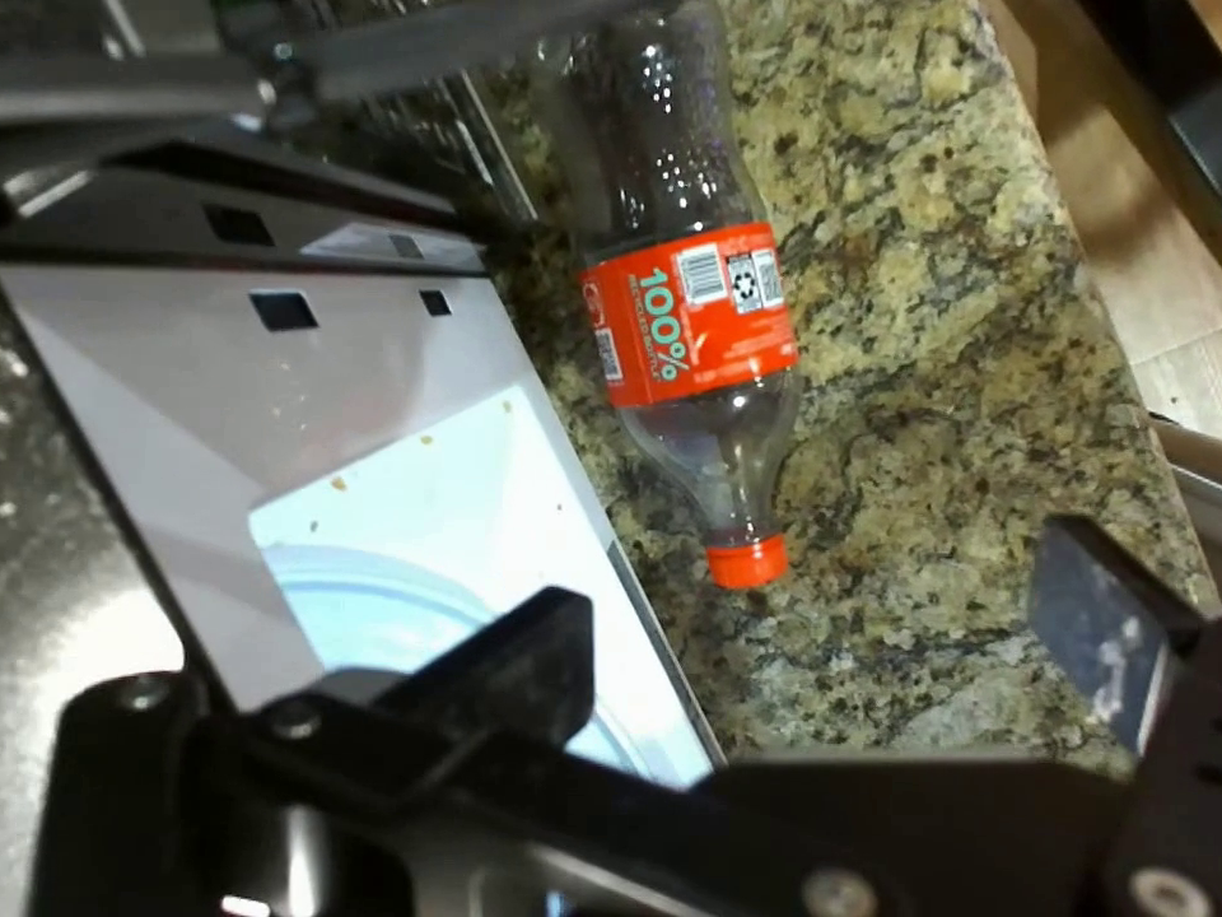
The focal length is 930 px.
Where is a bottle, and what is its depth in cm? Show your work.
Pixel: (633, 80)
Endpoints: (591, 323), (779, 279)
Size in the image = √((779 - 591)² + (323 - 279)²) = 193 px
True size ≈ 6.7 cm
Distance = focal length · true size / size in the image = 930 · 6.7 / 193 = 32.3 cm
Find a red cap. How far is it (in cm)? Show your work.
Pixel: (751, 564)
Endpoints: (711, 571), (786, 558)
Size in the image = √((786 - 711)² + (571 - 558)²) = 76 px
True size ≈ 2.9 cm
Distance = focal length · true size / size in the image = 930 · 2.9 / 76 = 35.5 cm
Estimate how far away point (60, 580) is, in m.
0.12
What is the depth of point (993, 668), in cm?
39.6
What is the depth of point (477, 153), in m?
0.29
